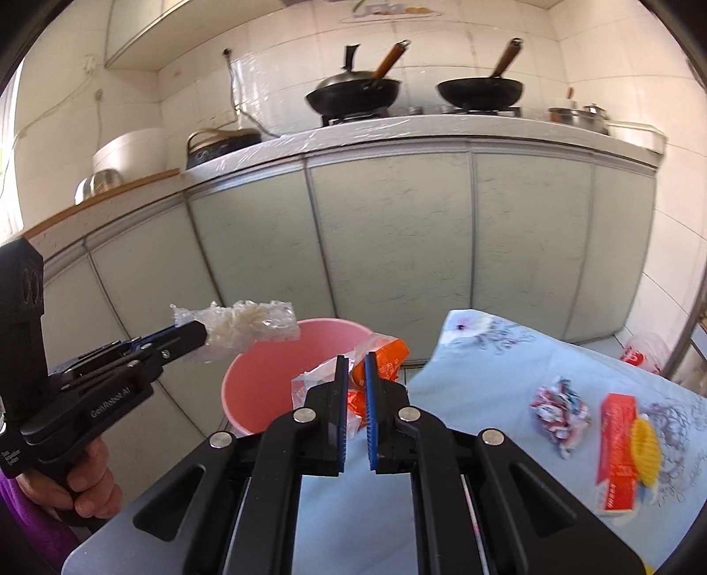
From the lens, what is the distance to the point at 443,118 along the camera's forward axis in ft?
1.626

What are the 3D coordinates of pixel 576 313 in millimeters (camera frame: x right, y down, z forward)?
(771, 74, 713)

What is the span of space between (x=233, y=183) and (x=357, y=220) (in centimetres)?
34.7

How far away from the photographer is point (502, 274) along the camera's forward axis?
0.683 metres

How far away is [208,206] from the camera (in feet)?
2.205

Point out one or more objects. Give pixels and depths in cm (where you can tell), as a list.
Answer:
- bench [486,376]: 28.2 cm
- clear bag [380,361]

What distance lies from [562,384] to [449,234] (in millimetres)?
511

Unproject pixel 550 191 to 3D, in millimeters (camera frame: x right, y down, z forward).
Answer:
(513, -263, 544)

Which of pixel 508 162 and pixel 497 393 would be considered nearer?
pixel 497 393

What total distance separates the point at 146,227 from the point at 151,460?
574 millimetres

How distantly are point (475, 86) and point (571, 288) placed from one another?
0.693m

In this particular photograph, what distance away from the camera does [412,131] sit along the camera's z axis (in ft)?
1.713

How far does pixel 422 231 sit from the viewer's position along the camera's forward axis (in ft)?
2.147

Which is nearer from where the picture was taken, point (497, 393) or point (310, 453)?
point (310, 453)

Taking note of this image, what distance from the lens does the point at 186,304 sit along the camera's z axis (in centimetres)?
66.9

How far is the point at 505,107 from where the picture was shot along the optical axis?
637mm

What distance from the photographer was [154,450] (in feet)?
1.443

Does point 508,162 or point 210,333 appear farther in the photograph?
point 508,162
